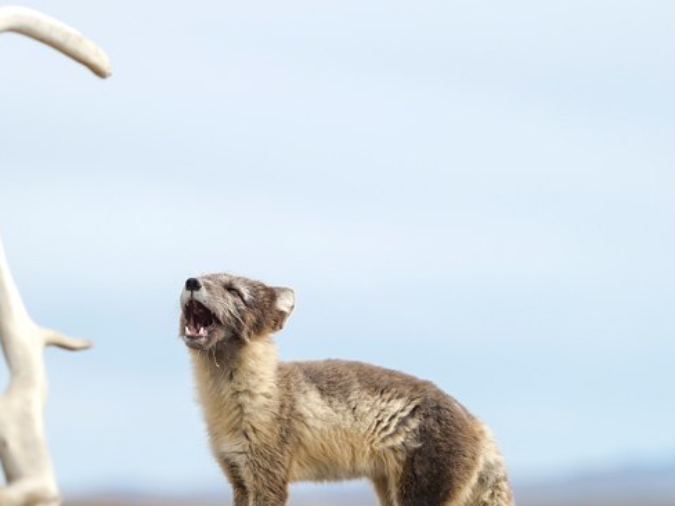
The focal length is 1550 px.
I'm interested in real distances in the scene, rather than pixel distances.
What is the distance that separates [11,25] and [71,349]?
5.78 feet

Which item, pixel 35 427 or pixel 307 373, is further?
pixel 307 373

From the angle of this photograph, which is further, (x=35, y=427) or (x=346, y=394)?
(x=346, y=394)

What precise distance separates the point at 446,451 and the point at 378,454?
1.57 ft

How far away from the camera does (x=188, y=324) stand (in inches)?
412

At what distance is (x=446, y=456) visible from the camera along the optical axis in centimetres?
1017

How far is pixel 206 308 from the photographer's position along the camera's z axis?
1046 centimetres

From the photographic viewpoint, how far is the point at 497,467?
10.5m

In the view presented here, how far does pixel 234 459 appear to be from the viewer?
10.6m

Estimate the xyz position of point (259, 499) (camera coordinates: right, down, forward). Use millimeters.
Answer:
(-522, 1649, 10395)

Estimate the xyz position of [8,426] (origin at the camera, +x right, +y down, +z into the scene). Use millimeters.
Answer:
(-1599, 845, 7575)

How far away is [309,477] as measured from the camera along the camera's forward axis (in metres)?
10.7

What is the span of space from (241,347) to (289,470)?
2.95 feet

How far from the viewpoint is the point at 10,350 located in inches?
308

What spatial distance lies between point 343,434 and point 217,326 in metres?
1.11

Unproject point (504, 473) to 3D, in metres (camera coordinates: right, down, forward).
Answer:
(1.13, 1.49, 10.53)

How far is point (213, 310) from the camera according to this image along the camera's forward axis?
10378 mm

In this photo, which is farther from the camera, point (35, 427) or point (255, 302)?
point (255, 302)

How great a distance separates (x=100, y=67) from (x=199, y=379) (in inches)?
116

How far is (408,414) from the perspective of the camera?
10460 mm

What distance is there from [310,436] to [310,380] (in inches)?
18.3
